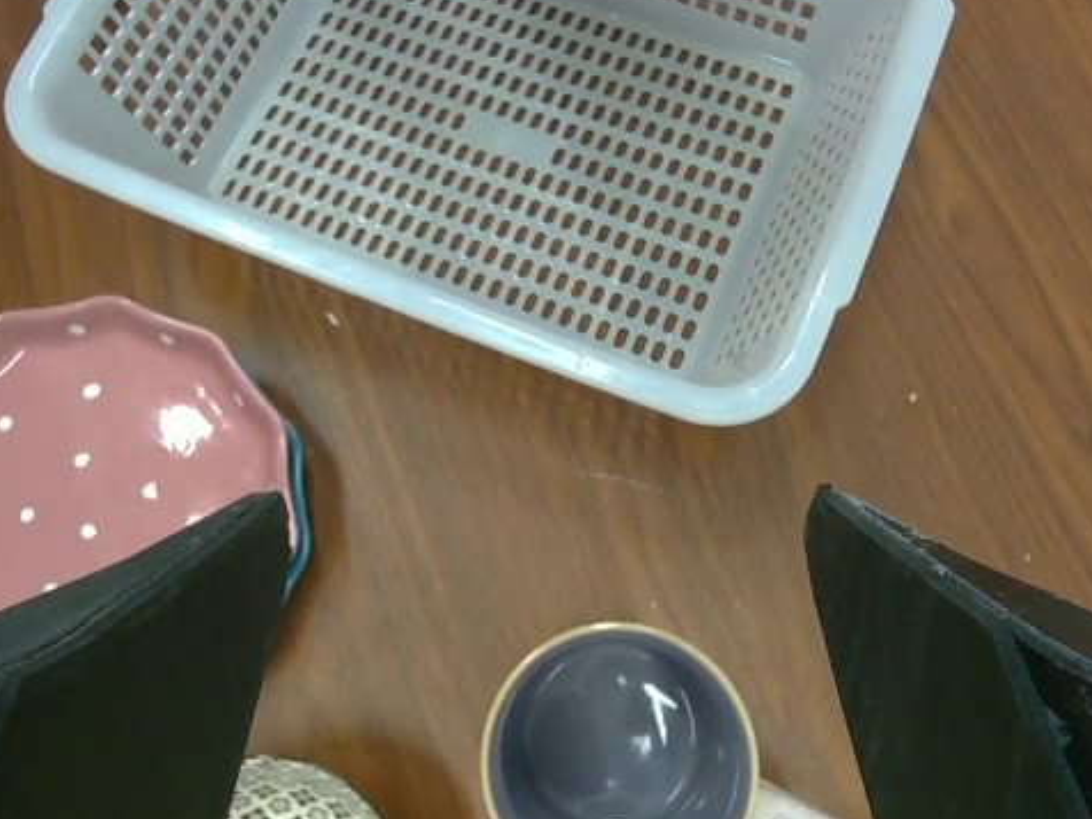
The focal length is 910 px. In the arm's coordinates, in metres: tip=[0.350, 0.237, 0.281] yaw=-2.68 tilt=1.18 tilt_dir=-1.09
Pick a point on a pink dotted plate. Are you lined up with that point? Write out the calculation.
Pink dotted plate: at (79, 432)
Going straight down, the gripper lands at: (569, 618)
Gap right in the picture ≈ -0.222 m
Gap up in the picture ≈ 0.079 m
Picture right, in the arm's axes = (cos(yaw), sin(yaw)) = (cos(-2.68), sin(-2.68)) = (-0.895, -0.445)
Picture up, in the arm's axes = (-sin(yaw), cos(yaw)) = (0.445, -0.895)
Move = gap right × picture right + gap up × picture up = -0.222 × (-0.895, -0.445) + 0.079 × (0.445, -0.895) = (0.234, 0.028) m
Goal = tip + move = (0.350, 0.237) + (0.234, 0.028) = (0.584, 0.265) m
Length of the move = √(0.234² + 0.028²) = 0.236 m
Lined up (within 0.02 m)? 0.236 ≥ 0.02, so no
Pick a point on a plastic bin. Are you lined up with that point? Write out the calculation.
Plastic bin: at (597, 145)
Going straight down, the gripper lands at: (569, 618)
Gap right in the picture ≈ 0.015 m
Gap up in the picture ≈ 0.235 m
Picture right, in the arm's axes = (cos(yaw), sin(yaw)) = (cos(-2.68), sin(-2.68)) = (-0.895, -0.445)
Picture up, in the arm's axes = (-sin(yaw), cos(yaw)) = (0.445, -0.895)
Move = gap right × picture right + gap up × picture up = 0.015 × (-0.895, -0.445) + 0.235 × (0.445, -0.895) = (0.091, -0.217) m
Goal = tip + move = (0.350, 0.237) + (0.091, -0.217) = (0.441, 0.020) m
Length of the move = √(0.091² + (-0.217)²) = 0.235 m
Lined up (within 0.02 m)? 0.235 ≥ 0.02, so no
